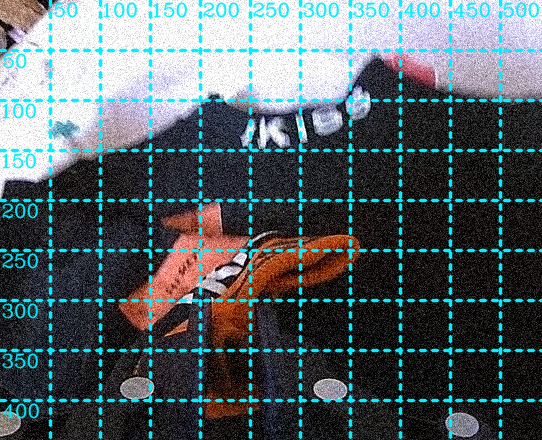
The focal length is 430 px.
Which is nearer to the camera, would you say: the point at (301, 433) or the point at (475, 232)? point at (301, 433)
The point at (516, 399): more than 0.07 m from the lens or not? yep
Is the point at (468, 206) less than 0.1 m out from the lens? nope
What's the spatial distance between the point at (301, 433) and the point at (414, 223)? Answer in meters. 0.160
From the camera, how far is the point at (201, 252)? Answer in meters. 0.233
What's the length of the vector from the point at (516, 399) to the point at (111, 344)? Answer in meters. 0.193
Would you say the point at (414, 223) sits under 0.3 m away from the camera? yep
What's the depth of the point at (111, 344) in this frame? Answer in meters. 0.208
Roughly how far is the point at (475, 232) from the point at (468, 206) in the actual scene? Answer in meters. 0.017
